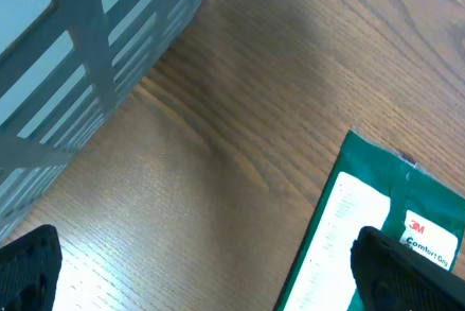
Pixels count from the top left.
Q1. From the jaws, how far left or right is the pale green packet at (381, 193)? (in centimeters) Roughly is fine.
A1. 16 cm to the right

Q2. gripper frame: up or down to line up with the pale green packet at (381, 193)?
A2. Down

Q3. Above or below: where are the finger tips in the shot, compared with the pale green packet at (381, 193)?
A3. Below

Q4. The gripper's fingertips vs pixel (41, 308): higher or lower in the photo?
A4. Higher

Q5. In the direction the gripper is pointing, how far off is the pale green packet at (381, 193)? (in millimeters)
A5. About 176 mm

